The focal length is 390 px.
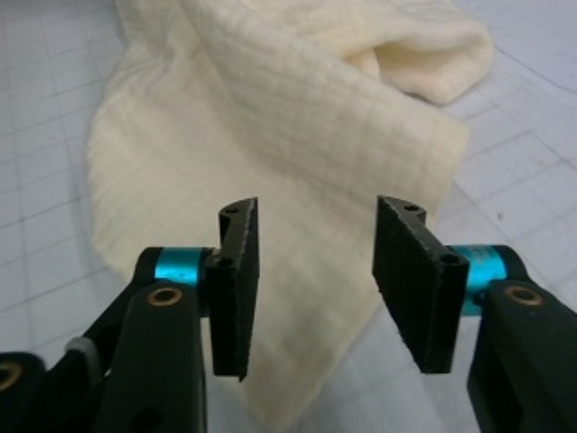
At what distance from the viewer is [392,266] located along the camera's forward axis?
9.1cm

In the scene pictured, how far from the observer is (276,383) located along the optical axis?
0.119m

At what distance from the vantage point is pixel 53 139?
0.606ft

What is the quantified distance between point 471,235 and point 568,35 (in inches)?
5.97

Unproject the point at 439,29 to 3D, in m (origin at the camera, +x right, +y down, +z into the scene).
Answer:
(0.069, -0.086, 0.182)

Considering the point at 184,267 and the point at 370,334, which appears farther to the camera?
the point at 370,334

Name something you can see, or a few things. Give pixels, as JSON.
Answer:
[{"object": "cloth", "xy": [283, 116]}]

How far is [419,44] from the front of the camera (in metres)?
0.179

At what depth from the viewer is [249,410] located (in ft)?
0.376

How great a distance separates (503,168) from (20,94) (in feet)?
0.796

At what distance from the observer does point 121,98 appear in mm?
189

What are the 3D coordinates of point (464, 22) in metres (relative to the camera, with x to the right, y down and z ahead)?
(0.084, -0.093, 0.188)

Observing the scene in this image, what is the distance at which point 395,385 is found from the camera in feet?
0.385

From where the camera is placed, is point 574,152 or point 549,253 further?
point 574,152

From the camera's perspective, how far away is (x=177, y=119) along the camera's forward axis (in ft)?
0.594

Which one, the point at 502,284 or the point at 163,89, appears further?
the point at 163,89

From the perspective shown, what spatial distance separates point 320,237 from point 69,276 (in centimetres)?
9.4
